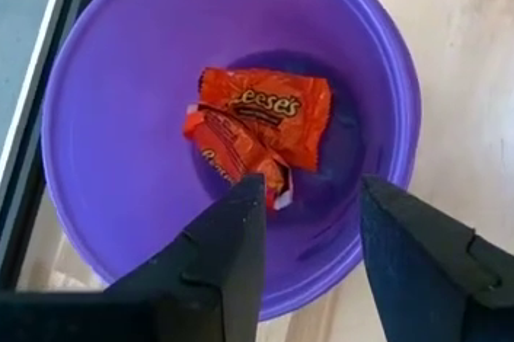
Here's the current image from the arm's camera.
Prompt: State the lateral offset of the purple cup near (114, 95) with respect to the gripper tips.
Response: left 8.4 centimeters

